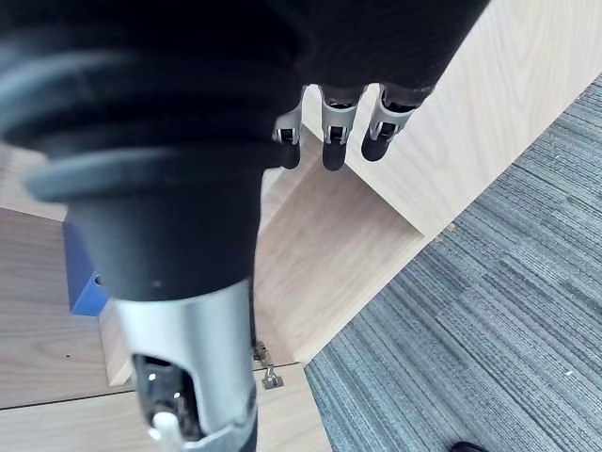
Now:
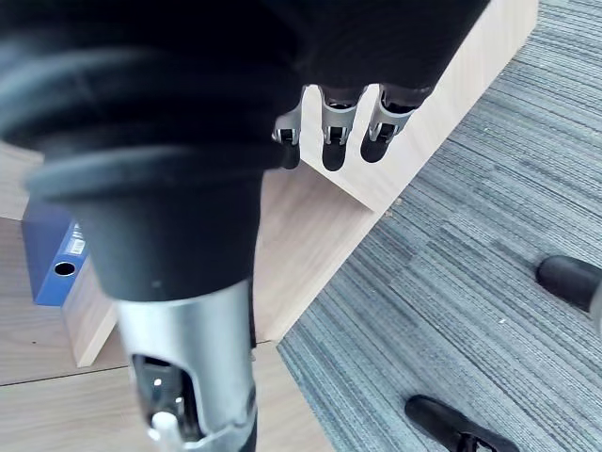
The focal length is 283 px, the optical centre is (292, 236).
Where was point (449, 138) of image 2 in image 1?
[514, 164]
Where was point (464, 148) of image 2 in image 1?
[531, 175]
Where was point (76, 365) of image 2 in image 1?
[109, 384]
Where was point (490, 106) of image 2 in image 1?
[563, 132]
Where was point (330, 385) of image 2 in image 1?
[361, 419]
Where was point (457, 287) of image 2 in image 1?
[517, 329]
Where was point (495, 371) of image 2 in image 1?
[556, 429]
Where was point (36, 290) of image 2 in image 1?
[73, 298]
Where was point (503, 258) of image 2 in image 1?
[574, 302]
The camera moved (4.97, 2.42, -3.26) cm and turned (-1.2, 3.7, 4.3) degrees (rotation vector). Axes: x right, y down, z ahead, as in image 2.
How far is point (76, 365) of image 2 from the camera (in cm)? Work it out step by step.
Match in image 1: (109, 384)
Lens distortion: small
Corrected for the turn = (109, 384) rotated by (1.2, -3.7, -4.3) degrees = (96, 397)
Disparity in y = 397 − 365 = 32 px
Pixels from centre = 397 − 236 = 161 px
Depth = (focal length × move down − pixels from centre × move ahead) / disparity = (283 × 2.42 − 161 × (-3.26)) / 32 = (684.86 − (-524.86)) / 32 = 1209.72 / 32 = 37.8 cm
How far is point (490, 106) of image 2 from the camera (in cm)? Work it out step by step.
Match in image 1: (563, 132)
Lens distortion: too large to triangulate
Estimated depth ≈ 57.3 cm
